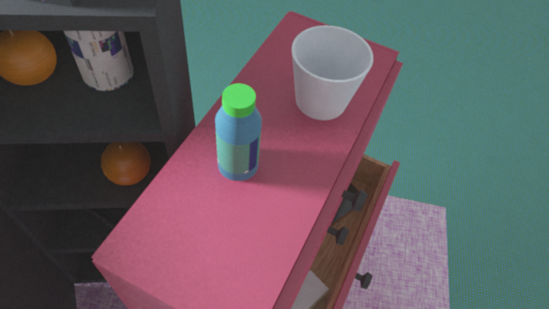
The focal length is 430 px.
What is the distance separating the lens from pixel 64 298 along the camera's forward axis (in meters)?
0.803

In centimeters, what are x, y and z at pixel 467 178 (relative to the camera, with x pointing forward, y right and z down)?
(223.1, 100.5, 12.6)

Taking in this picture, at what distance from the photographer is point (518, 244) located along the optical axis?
2.036 metres

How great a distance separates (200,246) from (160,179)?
9.0 cm

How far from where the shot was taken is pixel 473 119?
247.3 centimetres

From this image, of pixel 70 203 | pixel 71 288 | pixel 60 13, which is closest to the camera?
pixel 60 13

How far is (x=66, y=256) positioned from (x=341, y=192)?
2.047ft

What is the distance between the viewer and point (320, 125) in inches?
20.48

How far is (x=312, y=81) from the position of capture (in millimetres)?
462

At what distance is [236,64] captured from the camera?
2.580 meters

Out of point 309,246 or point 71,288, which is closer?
point 309,246

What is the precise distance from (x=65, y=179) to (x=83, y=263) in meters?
0.339

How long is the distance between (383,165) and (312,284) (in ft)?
0.824

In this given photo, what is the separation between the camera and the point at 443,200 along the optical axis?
214.5 centimetres

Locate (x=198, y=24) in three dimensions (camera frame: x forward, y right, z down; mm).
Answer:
(2760, -492, -836)

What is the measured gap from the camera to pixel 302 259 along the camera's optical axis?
43.0 centimetres

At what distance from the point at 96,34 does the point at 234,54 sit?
2.222m

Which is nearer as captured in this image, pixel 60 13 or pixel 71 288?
pixel 60 13

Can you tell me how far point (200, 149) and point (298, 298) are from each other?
324 mm

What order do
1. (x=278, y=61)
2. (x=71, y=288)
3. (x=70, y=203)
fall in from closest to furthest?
(x=278, y=61) < (x=70, y=203) < (x=71, y=288)

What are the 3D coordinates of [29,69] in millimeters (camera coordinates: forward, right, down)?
(496, -284, -98)

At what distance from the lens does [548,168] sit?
2308 mm

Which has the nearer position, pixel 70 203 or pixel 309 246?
pixel 309 246
